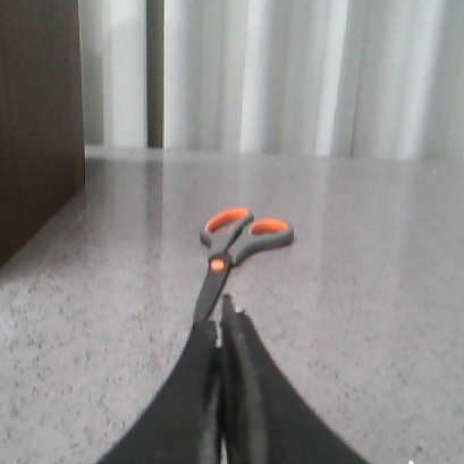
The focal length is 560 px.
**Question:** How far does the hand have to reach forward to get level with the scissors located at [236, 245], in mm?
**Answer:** 313 millimetres

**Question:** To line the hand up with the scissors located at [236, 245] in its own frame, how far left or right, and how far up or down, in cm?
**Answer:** 1.3 centimetres right, 11.5 centimetres down

